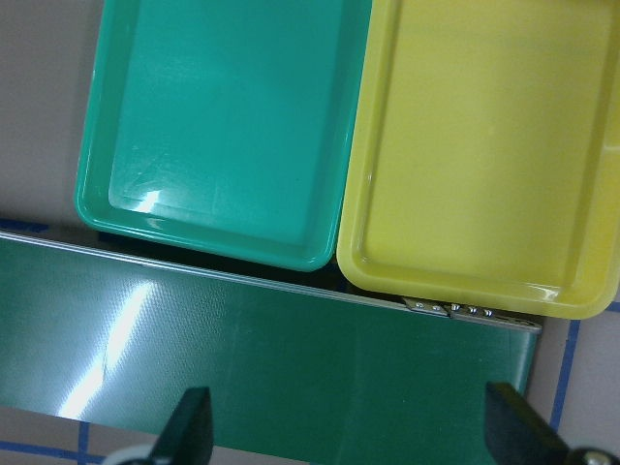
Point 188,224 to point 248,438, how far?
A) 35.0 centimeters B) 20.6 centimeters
B) 20.6 centimeters
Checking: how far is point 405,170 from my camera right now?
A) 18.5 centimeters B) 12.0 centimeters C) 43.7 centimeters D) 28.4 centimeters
C) 43.7 centimeters
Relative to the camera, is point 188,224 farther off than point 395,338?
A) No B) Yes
B) Yes
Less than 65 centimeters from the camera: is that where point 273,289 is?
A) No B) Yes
B) Yes
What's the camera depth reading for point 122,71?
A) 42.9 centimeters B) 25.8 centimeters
A) 42.9 centimeters
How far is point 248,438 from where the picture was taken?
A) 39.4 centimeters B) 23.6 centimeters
A) 39.4 centimeters
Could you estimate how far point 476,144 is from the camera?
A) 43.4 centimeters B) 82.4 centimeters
A) 43.4 centimeters
